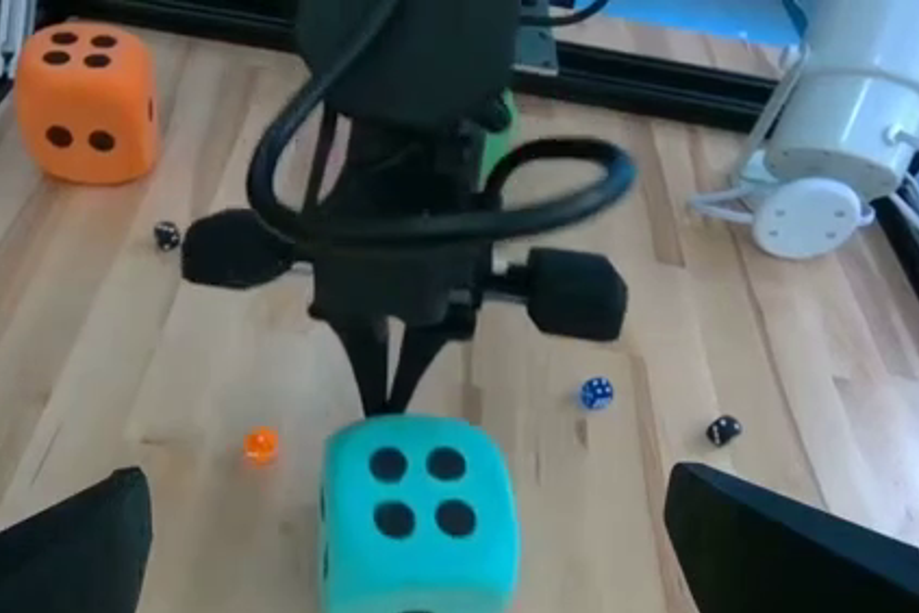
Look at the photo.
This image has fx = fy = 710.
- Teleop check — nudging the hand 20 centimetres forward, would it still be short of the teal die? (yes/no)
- no
